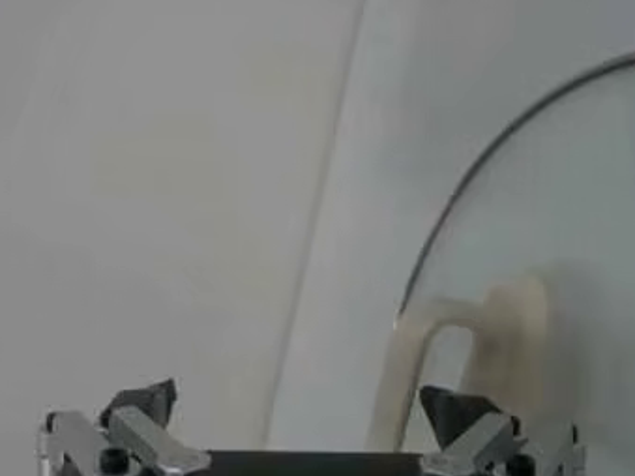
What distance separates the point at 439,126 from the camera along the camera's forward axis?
0.394 meters

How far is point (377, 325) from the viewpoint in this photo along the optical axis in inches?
16.32

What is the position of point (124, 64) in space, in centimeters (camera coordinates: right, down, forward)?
(-17.4, -15.5, 54.3)

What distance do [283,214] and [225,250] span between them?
66mm

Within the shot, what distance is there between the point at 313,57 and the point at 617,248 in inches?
15.69

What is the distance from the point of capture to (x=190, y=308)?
57.6 centimetres

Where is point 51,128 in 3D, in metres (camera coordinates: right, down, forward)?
(-0.235, -0.097, 0.529)

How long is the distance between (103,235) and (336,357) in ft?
0.790

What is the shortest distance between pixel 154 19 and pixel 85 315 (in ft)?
0.904

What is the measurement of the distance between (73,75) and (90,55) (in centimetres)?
2.4

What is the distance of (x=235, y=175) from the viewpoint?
0.579m

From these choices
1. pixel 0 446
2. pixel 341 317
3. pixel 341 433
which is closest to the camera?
pixel 341 433

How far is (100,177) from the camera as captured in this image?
0.544m

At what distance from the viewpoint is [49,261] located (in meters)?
0.536

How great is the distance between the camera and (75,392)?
55.1cm

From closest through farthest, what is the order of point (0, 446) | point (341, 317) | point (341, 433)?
point (341, 433) < point (341, 317) < point (0, 446)

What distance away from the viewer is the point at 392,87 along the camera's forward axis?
0.482m

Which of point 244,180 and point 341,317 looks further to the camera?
point 244,180

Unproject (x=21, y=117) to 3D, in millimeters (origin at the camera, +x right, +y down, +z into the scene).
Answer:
(-259, -105, 521)

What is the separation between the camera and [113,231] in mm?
551

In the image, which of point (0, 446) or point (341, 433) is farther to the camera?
point (0, 446)

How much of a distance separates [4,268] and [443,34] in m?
0.410

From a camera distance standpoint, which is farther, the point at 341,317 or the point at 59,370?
the point at 59,370
